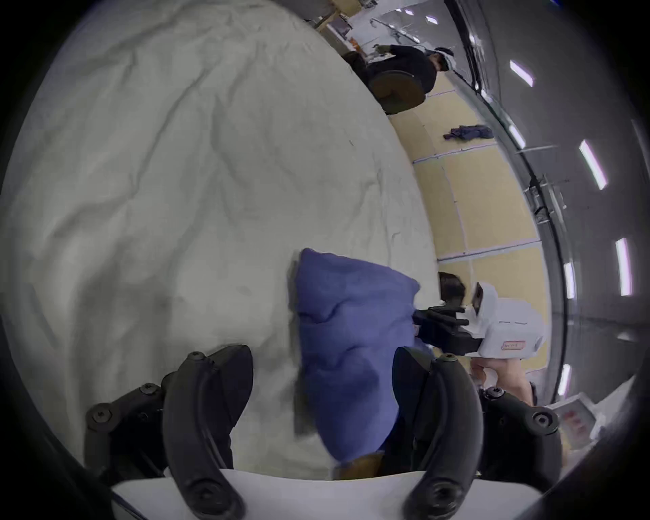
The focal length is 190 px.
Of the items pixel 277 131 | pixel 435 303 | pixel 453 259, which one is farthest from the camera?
pixel 453 259

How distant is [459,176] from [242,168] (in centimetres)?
187.9

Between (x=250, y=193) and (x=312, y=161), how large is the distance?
0.087m

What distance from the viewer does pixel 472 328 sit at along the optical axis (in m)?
0.190

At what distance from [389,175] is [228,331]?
0.459 metres

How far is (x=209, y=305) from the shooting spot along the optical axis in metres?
0.079

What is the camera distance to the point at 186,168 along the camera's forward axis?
75 mm

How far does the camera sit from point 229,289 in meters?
0.090

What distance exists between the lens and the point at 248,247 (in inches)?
4.05

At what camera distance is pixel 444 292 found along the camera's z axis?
3.637ft

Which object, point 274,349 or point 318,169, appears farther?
point 318,169

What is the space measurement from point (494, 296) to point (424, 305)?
36.1 cm

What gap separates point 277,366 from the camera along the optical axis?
0.334 ft

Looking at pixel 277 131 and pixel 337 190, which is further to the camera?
pixel 337 190

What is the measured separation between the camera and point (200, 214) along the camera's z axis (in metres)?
0.082

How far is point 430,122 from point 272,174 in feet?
7.666

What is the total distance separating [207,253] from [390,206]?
1.153 ft

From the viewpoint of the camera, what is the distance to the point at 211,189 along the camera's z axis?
0.088m

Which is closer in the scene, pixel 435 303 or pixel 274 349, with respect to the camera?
pixel 274 349

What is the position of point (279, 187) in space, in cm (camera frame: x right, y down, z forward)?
(-3.3, -5.3, 12.9)

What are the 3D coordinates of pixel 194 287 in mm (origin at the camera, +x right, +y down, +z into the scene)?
(-60, 12, 75)

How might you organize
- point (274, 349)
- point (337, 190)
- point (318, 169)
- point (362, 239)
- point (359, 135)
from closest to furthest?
point (274, 349) → point (318, 169) → point (337, 190) → point (362, 239) → point (359, 135)

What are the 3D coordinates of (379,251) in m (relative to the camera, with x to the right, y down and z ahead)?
(0.077, -0.014, 0.266)
